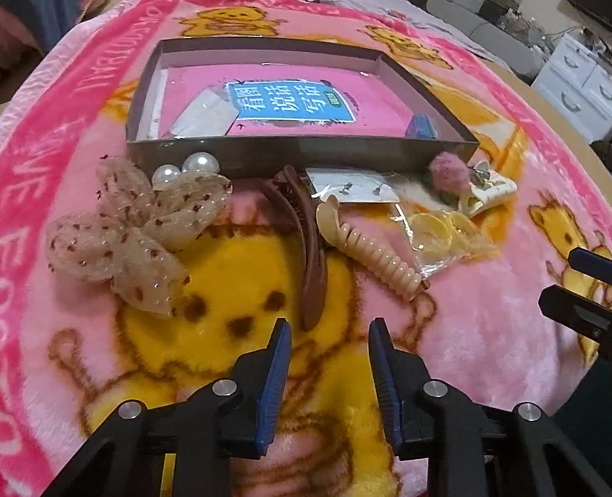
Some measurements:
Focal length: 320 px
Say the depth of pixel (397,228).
8.4 inches

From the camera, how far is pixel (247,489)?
4.7 inches

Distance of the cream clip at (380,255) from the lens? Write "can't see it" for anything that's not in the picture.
6.9 inches

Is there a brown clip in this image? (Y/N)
Y

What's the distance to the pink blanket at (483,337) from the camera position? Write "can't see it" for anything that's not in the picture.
7.1 inches

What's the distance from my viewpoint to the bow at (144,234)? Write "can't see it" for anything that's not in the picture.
5.6 inches

